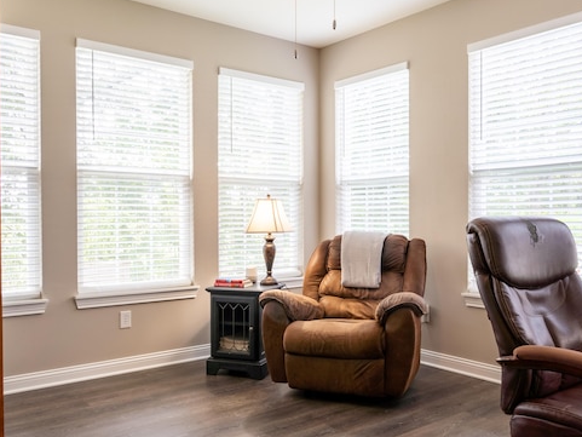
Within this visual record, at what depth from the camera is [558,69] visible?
3.29 metres

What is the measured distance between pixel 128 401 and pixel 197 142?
2.01 metres

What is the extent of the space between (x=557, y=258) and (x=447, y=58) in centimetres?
219

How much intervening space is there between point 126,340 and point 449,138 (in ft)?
9.29

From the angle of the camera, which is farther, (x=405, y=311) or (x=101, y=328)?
(x=101, y=328)

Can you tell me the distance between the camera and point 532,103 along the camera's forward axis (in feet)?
11.2

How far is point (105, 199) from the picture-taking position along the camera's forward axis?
3.98 m

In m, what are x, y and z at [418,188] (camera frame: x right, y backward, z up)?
(1.00, -4.19, 0.24)

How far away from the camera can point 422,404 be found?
3178mm

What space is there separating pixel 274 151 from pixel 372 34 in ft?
4.31

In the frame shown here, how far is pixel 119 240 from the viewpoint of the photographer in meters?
4.02

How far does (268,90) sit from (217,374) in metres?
2.45

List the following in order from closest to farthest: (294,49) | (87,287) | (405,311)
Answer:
(405,311), (87,287), (294,49)

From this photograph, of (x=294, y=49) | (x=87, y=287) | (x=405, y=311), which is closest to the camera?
(x=405, y=311)

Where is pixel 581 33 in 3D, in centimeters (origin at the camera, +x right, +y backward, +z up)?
(176, -316, 112)

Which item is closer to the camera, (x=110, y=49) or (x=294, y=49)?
(x=110, y=49)

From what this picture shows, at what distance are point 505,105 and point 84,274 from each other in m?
3.16

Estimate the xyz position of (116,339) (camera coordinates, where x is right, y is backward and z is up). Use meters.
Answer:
(-1.27, -4.01, -0.89)

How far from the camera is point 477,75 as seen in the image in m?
3.76

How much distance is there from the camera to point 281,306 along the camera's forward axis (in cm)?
345

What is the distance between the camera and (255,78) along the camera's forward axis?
466 centimetres

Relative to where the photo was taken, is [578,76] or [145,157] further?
[145,157]

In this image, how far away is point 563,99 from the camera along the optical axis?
3255 millimetres
